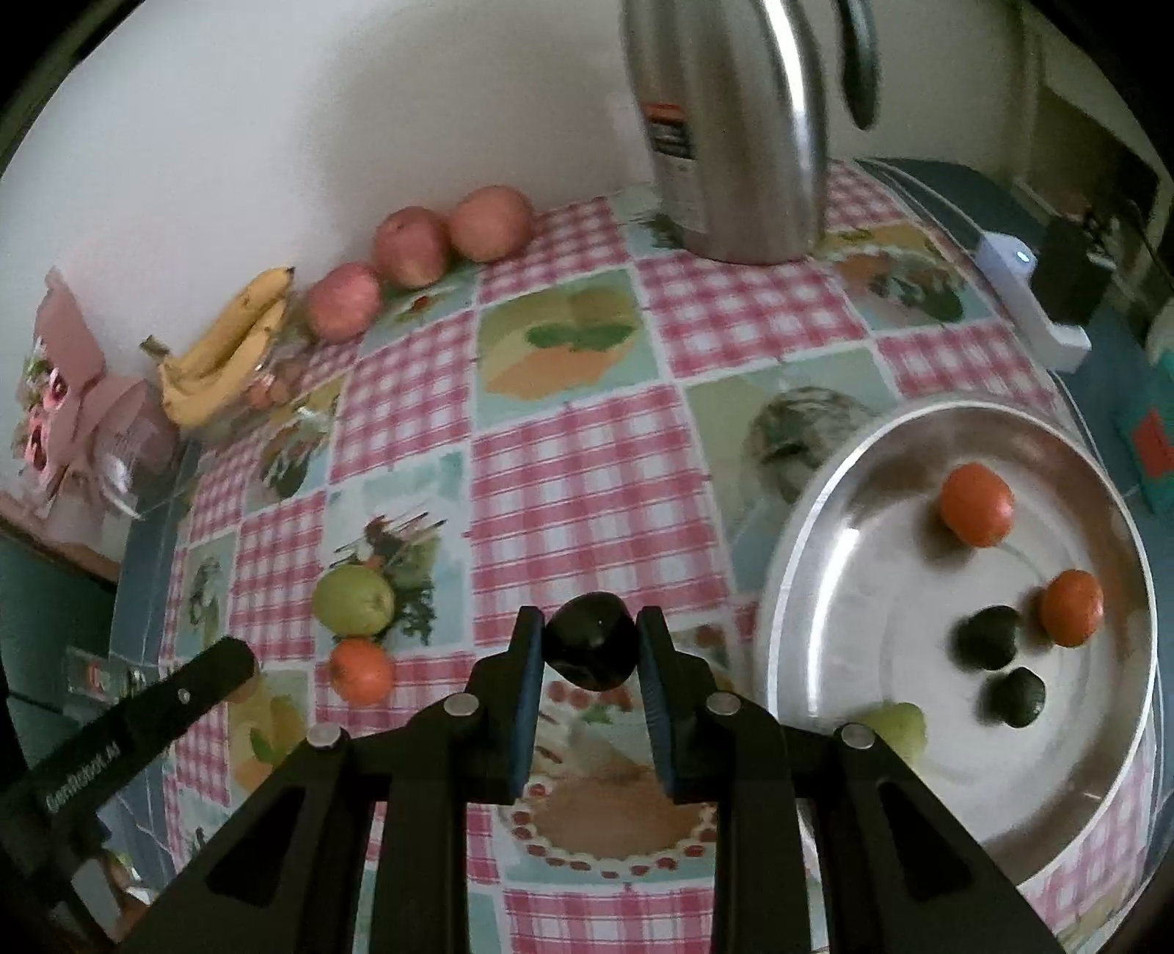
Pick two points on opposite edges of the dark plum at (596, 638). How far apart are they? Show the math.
Actual size ≈ 2.5 cm
Edge pixels: (565, 677), (624, 604)
Size in pixels = √((624 - 565)² + (677 - 604)²) = 94 px
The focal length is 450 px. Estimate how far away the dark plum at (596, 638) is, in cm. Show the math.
Depth = focal length · actual size / size in pixels = 450 · 2.5 / 94 = 12.0 cm
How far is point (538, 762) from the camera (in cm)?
17.9
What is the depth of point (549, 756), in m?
0.179
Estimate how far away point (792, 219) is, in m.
0.226
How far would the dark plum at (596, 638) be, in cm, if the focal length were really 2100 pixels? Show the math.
Depth = focal length · actual size / size in pixels = 2100 · 2.5 / 94 = 55.9 cm
